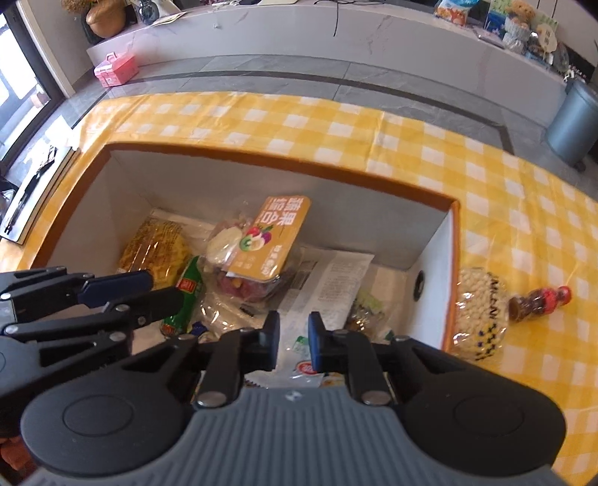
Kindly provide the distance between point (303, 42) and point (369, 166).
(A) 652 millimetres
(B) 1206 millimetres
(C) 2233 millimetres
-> B
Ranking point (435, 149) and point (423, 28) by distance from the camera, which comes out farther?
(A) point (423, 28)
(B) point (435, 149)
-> A
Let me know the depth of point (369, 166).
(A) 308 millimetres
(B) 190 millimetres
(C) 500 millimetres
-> A
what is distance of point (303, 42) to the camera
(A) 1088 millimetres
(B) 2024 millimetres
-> A
